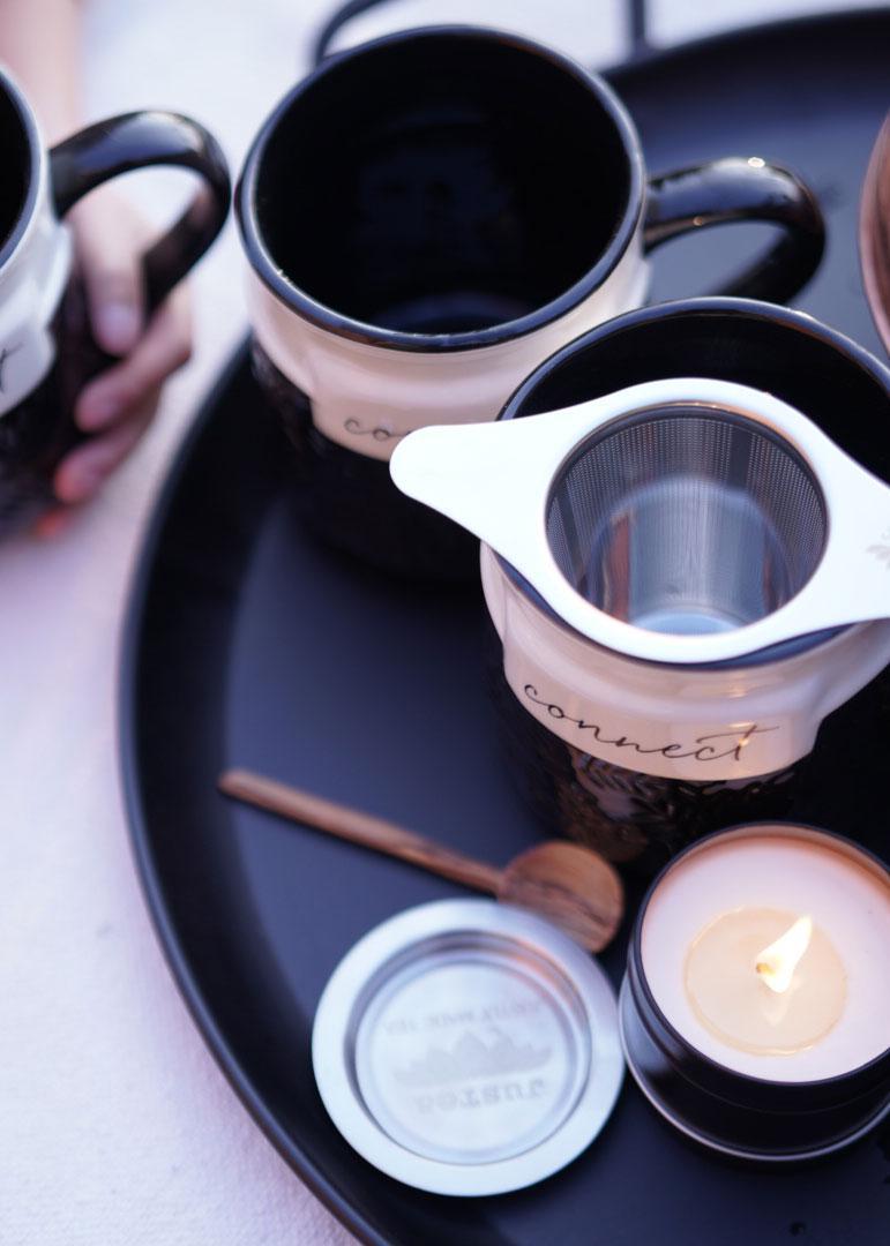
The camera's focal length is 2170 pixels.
depth to the lit candle seen at x=739, y=935: 0.465 metres.
the mug rim seen at x=463, y=338 - width: 0.087 metres.
the wooden spoon seen at x=522, y=878 z distance from camera: 0.502 metres.
the lit candle seen at x=739, y=935 grasp width: 0.059 metres.
estimated width of the round tin lid: 0.069 metres.
camera-to-round tin lid distance: 0.487 metres.
